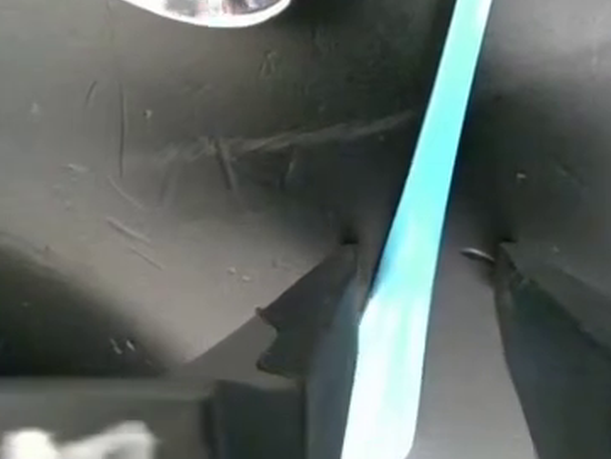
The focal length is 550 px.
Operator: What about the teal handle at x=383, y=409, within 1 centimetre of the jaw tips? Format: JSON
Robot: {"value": false}
